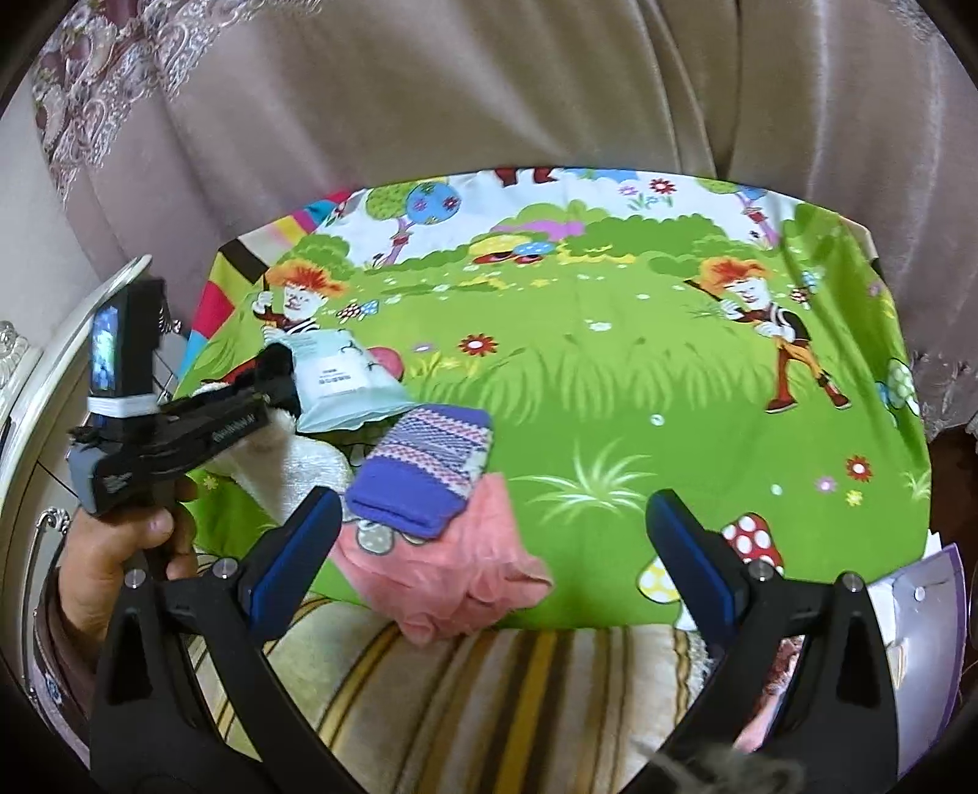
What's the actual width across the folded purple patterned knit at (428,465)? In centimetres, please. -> 7.2 cm
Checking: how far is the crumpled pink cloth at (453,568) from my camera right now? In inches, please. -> 7.6 in
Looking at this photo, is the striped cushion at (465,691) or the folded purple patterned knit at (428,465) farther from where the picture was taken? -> the folded purple patterned knit
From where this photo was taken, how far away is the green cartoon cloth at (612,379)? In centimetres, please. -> 32.2 cm
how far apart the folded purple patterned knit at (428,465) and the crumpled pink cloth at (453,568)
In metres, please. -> 0.070 m
